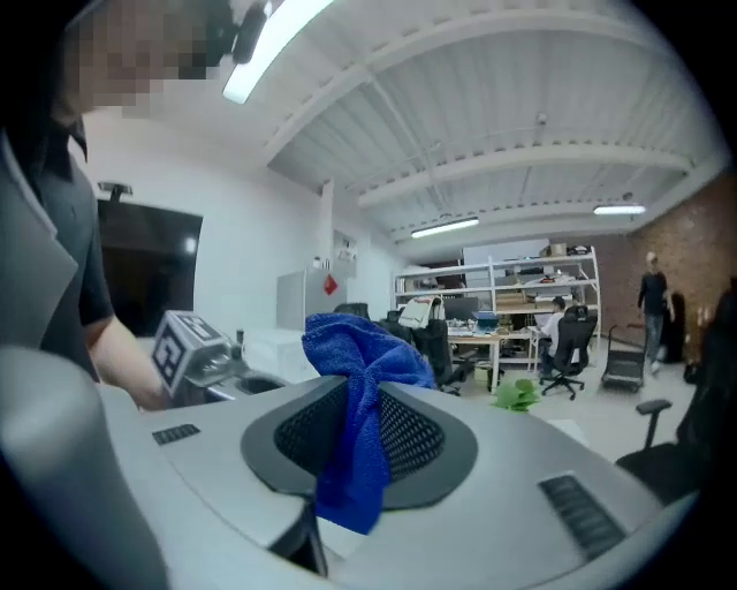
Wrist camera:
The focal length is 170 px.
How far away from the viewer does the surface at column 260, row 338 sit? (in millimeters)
838 millimeters
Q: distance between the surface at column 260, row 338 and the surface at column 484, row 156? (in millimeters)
2808 millimeters
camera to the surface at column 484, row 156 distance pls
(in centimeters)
150.7 centimeters
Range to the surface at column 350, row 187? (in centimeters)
235.4 centimeters
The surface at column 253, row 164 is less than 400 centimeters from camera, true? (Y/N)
Y
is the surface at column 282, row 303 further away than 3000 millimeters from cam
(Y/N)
N
